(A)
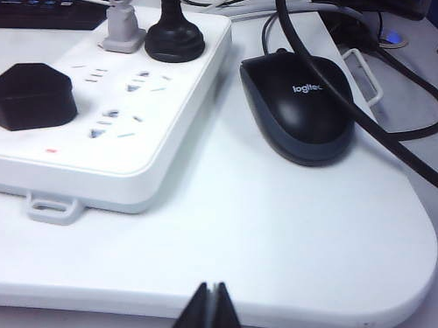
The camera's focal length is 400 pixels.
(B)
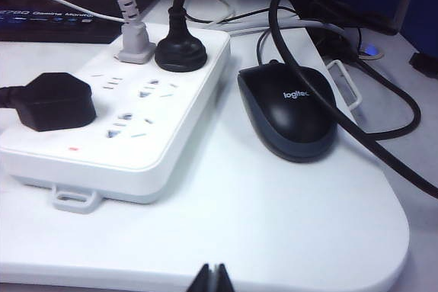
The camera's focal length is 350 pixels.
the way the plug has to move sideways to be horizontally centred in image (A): right.
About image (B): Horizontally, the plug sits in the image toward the left.
